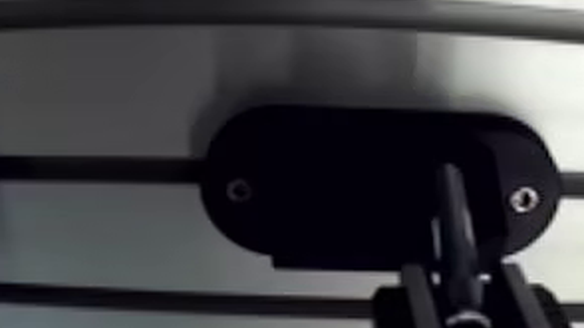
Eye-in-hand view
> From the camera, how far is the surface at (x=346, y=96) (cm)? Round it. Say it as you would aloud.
Twenty-one centimetres.
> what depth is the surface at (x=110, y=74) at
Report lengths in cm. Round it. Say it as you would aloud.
Twenty-one centimetres.
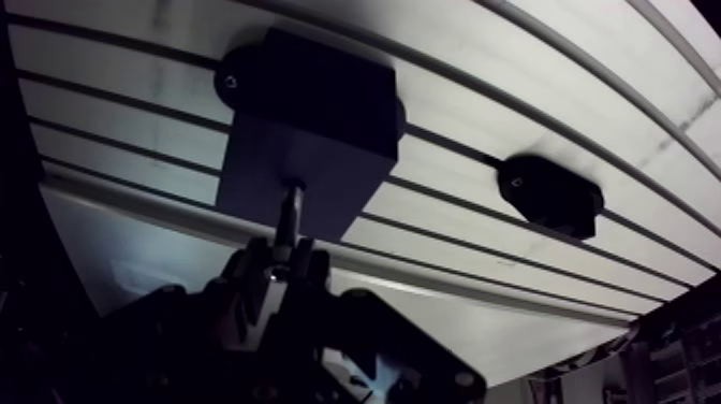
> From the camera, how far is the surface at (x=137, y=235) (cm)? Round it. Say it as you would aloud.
Thirty-six centimetres.
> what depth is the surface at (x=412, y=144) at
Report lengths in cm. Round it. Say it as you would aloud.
Twenty-seven centimetres.
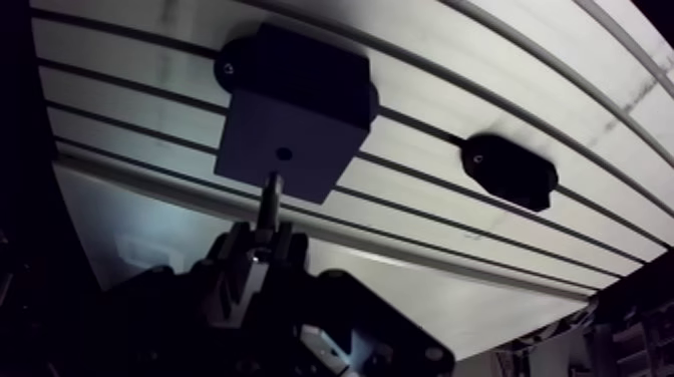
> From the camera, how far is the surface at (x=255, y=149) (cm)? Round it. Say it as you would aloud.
Twenty-two centimetres.
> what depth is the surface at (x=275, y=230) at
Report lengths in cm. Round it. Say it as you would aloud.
Seventeen centimetres.
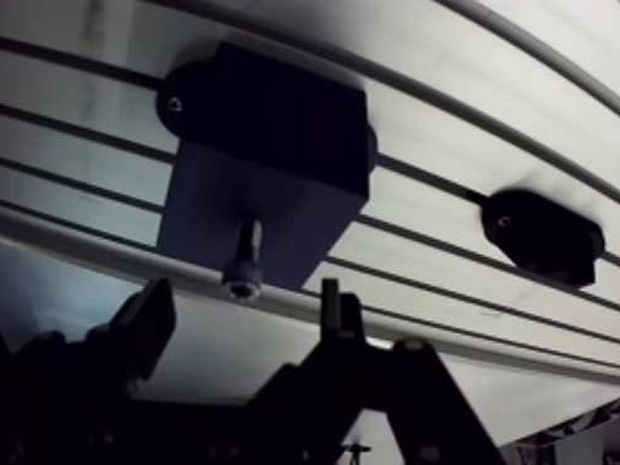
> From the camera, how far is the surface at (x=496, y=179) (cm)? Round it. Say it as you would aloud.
Twenty-six centimetres.
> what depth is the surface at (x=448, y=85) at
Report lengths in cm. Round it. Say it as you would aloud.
Twenty-one centimetres.
